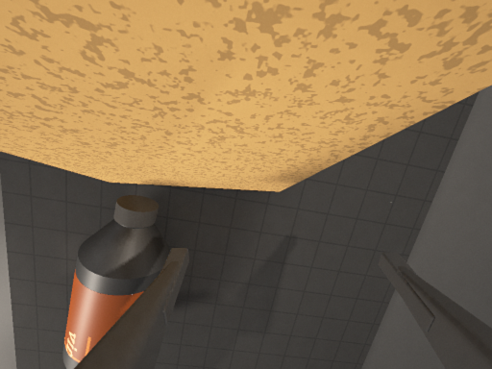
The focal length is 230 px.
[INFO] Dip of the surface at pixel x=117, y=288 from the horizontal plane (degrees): 14°
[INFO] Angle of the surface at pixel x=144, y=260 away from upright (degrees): 35°
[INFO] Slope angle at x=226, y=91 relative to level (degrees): 67°
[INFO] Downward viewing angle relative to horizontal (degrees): 74°
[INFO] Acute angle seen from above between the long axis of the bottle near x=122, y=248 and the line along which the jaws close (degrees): 73°
